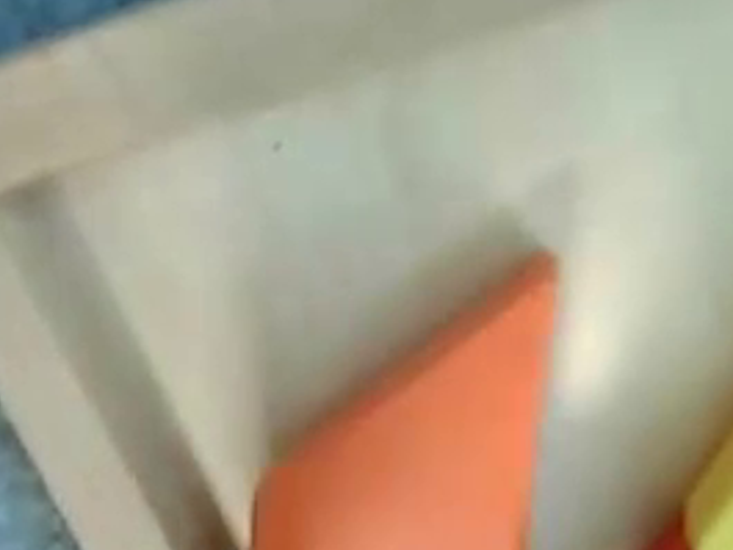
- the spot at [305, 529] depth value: 11 centimeters
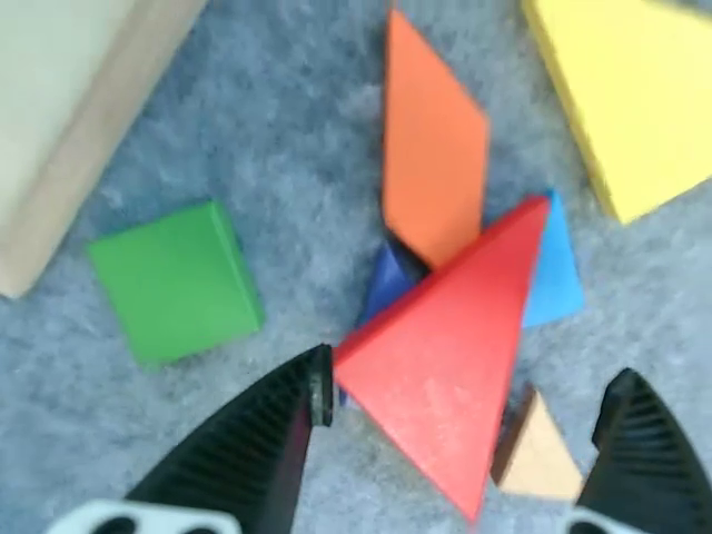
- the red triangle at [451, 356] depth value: 13 centimeters
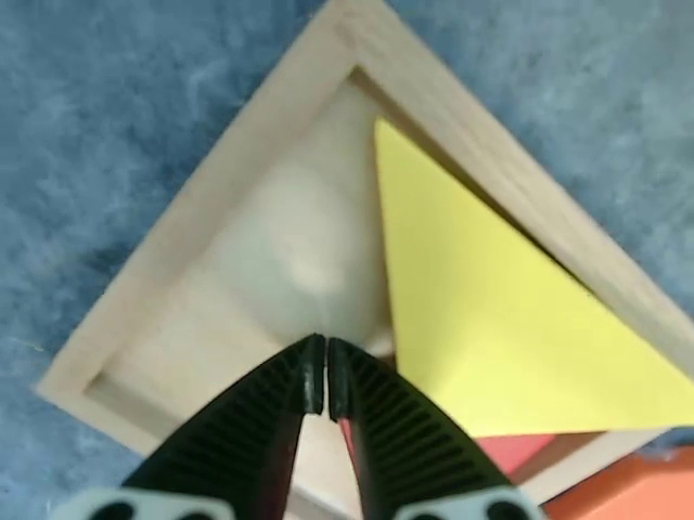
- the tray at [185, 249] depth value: 11 centimeters
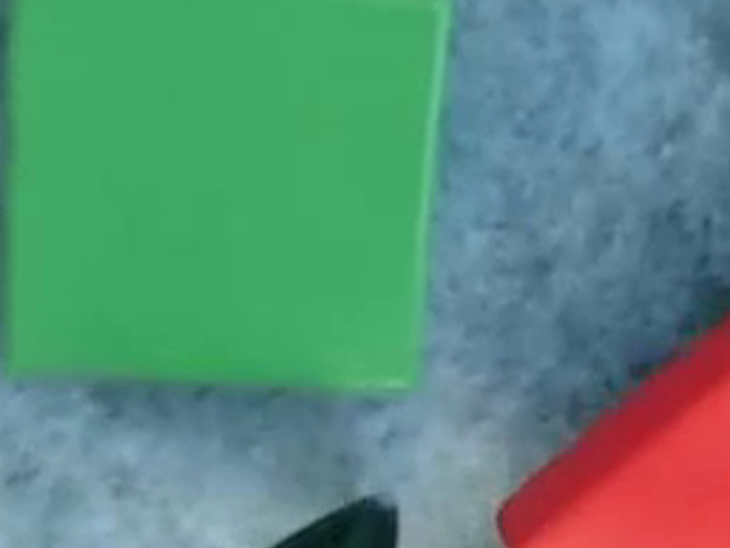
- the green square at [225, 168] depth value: 11 centimeters
